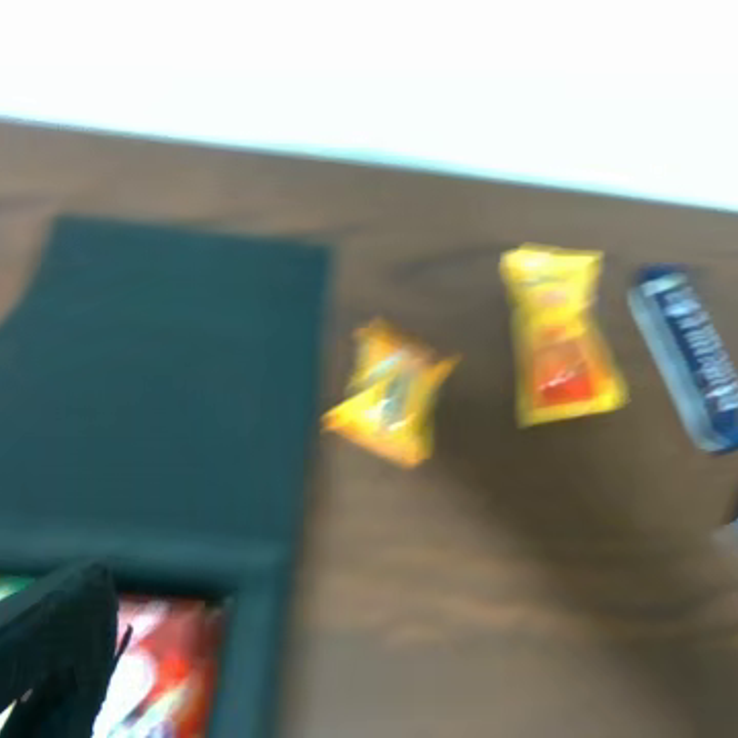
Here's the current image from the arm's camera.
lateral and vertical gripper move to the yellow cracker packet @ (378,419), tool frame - 0.033 metres to the left; 0.131 metres down
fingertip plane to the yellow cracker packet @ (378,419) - 0.291 metres
